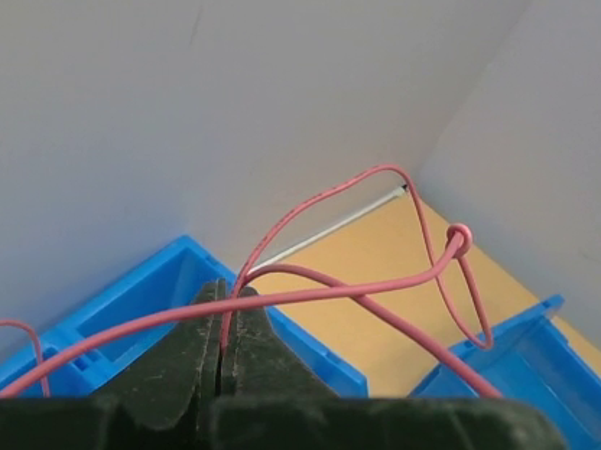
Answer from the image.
Which has more distance from the camera: pixel 562,345 or pixel 223,31? Tell me briefly.
Answer:
Pixel 562,345, by depth.
Compare pixel 340,345 with pixel 136,294: which one is closer to the camera? Answer in a sentence.
Answer:
Pixel 136,294 is in front.
Pixel 94,318 — depth in mm? Tell me briefly.
Answer:
Roughly 419 mm.
Depth-wise, pixel 525,142 or pixel 312,58: which comes first? Answer in a sentence.
Answer:
Pretty sure it's pixel 312,58.
Quick check: how far is pixel 340,345 from pixel 525,142 in mm? Answer in a sentence.
Answer:
My estimate is 385 mm.
